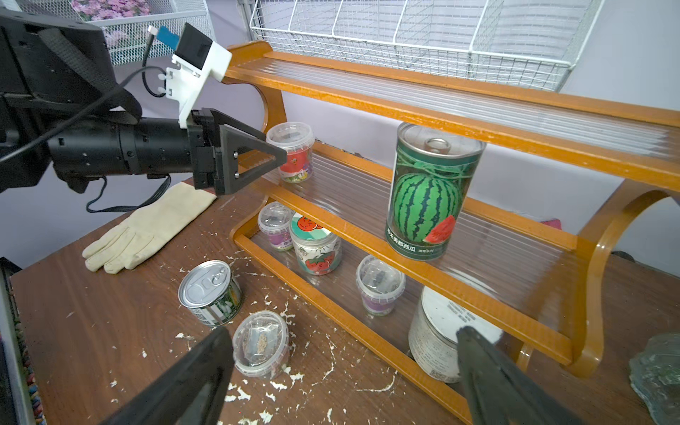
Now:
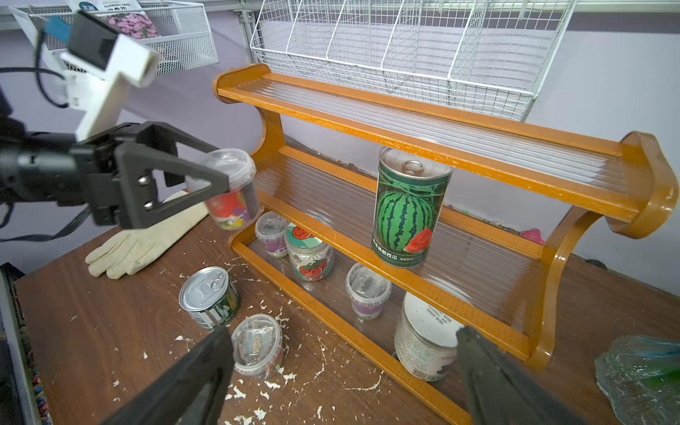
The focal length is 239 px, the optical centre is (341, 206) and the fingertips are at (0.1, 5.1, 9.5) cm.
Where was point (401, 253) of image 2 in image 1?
[421, 244]
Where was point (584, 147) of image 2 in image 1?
[639, 118]
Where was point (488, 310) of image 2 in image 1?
[519, 307]
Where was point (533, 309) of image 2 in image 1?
[571, 305]
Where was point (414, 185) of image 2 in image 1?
[440, 165]
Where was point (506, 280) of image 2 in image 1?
[536, 274]
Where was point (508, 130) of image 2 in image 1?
[546, 102]
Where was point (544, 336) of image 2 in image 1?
[590, 337]
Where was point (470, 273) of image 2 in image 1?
[496, 266]
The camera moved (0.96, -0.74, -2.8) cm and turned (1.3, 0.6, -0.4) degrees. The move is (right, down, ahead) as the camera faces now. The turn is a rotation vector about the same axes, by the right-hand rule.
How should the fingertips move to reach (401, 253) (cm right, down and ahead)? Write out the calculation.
Match in image 1: (421, 244)
Lens distortion: small
Without the rotation = (421, 244) rotated by (-1.3, -0.6, 0.4) degrees = (418, 250)
Parallax in x = 418 - 401 = 17 px
Pixels from centre = 418 - 341 = 77 px
Depth = (focal length · move right - pixels from centre · move ahead) / parallax = (239 · 0.96 - 77 · (-2.8)) / 17 = (229.44 - (-215.6)) / 17 = 445.04 / 17 = 26.2 cm
Right of the camera ≈ 6.6 cm
Down from the camera ≈ 4.8 cm
Offset = (right, down, depth) - fingertips = (6.6, 4.8, 26.2) - (0.1, 5.1, 9.5) = (6.5, -0.3, 16.7) cm
Between the fingers? no
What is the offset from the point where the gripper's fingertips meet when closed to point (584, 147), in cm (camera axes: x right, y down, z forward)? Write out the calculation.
Match in image 1: (639, 118)
Lens distortion: small
Without the rotation = (639, 118) rotated by (-1.3, -0.6, 0.4) degrees = (631, 127)
Parallax in x = 631 - 584 = 47 px
Pixels from centre = 631 - 341 = 290 px
Depth = (focal length · move right - pixels from centre · move ahead) / parallax = (239 · 0.96 - 290 · (-2.8)) / 47 = (229.44 - (-812)) / 47 = 1041.44 / 47 = 22.2 cm
Right of the camera ≈ 22.7 cm
Down from the camera ≈ -5.1 cm
Offset = (right, down, depth) - fingertips = (22.7, -5.1, 22.2) - (0.1, 5.1, 9.5) = (22.6, -10.2, 12.7) cm
Between the fingers? no
